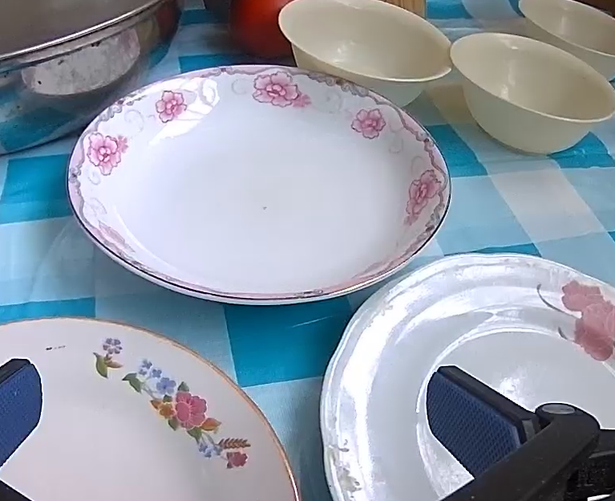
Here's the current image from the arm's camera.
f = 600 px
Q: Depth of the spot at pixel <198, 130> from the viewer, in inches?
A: I'd estimate 12.9 in.
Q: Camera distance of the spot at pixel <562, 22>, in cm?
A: About 46.9 cm.
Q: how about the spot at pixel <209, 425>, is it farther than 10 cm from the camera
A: Yes
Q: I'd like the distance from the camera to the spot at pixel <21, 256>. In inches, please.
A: It's about 10.5 in away.
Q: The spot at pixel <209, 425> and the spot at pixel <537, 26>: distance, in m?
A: I'd say 0.384 m.
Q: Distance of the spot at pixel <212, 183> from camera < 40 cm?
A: Yes
